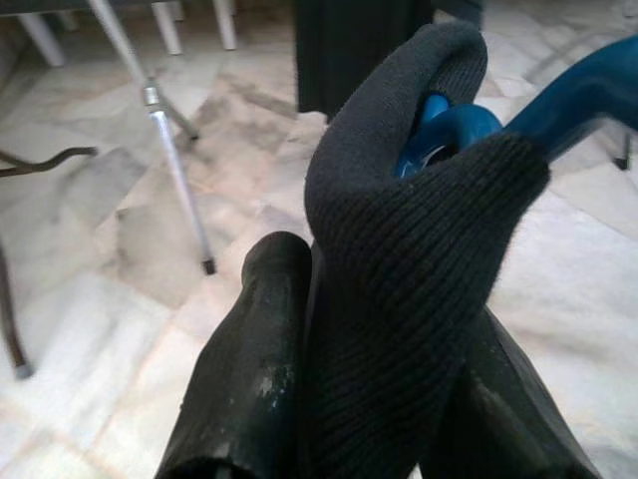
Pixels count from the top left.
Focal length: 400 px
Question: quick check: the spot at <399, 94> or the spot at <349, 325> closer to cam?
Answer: The spot at <349, 325> is the nearer one.

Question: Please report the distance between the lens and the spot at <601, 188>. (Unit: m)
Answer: It's about 0.963 meters away.

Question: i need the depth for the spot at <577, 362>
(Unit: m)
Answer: 0.746 meters from the camera.

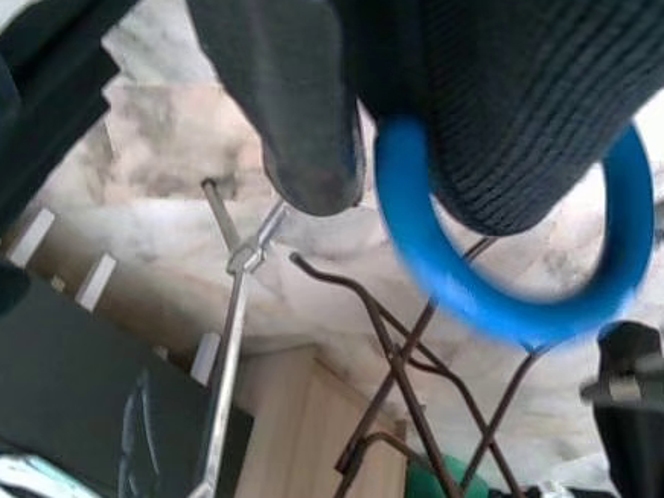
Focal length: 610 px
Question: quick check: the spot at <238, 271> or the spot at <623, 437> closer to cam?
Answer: The spot at <623, 437> is the nearer one.

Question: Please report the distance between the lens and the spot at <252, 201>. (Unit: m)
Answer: It's about 1.317 meters away.

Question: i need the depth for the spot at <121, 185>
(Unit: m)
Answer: 1.350 meters from the camera.

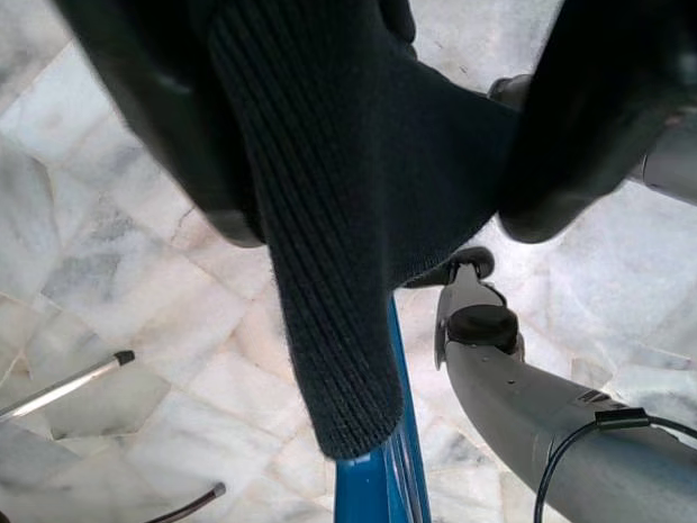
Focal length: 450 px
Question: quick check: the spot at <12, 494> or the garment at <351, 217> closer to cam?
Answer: The garment at <351, 217> is the nearer one.

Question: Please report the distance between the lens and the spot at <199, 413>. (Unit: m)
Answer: It's about 0.956 meters away.

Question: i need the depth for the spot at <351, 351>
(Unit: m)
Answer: 0.065 meters from the camera.

